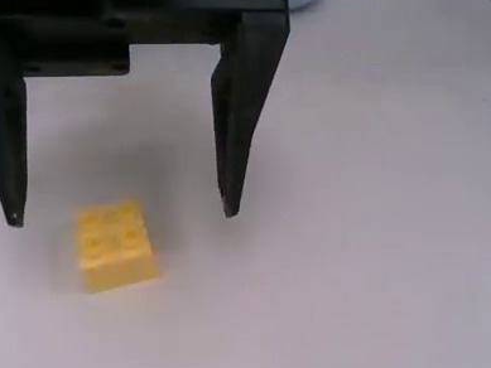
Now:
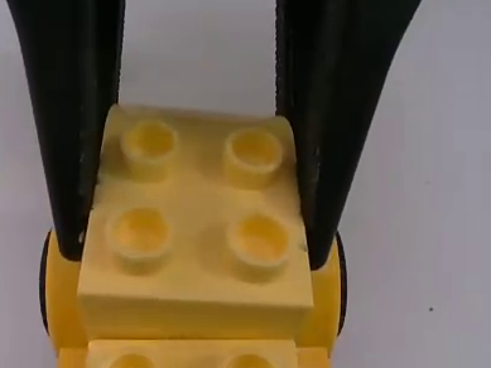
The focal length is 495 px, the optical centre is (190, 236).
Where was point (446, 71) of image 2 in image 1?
[379, 233]
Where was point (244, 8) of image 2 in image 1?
hidden
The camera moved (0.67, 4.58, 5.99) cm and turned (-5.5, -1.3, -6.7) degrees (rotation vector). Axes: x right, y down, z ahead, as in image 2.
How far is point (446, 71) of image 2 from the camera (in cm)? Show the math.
Match in image 1: (379, 233)
Lens distortion: small
Without the rotation = (379, 233) rotated by (5.5, 1.3, 6.7) degrees = (394, 208)
Disparity in y = 208 - 71 = 137 px
Pixels from centre = 208 - 236 = -28 px
Depth = (focal length * move down - pixels from centre * move ahead) / disparity = (495 * 4.58 - (-28) * 5.99) / 137 = (2267.1 - (-167.72)) / 137 = 2434.82 / 137 = 17.8 cm
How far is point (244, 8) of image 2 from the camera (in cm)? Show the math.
Match in image 1: hidden, so can't triangulate
Depth by eye: about 19.8 cm
